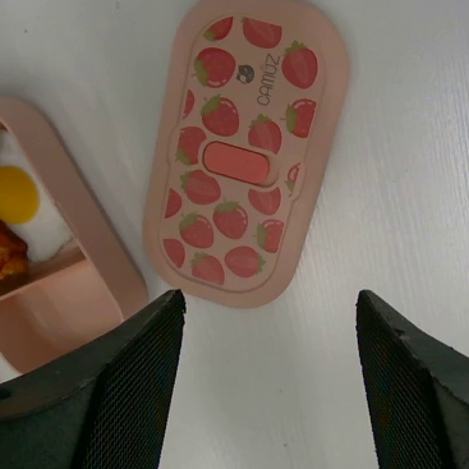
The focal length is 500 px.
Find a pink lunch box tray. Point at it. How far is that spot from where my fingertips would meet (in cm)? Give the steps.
Where the fingertips would meet: pixel (266, 296), depth ≈ 14.9 cm
Pink lunch box tray: pixel (260, 64), depth ≈ 28.0 cm
Forward = object depth − fingertip depth = 28.0 − 14.9 = 13.1 cm
Right of the fingertips ≈ -0.7 cm
Down from the fingertips ≈ -11.2 cm
Straight-line distance = √(forward² + right² + down²) = √(13.1² + (-0.7)² + (-11.2)²) = 17.2 cm
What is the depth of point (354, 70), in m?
0.278
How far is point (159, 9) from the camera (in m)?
0.289
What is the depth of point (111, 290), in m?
0.304
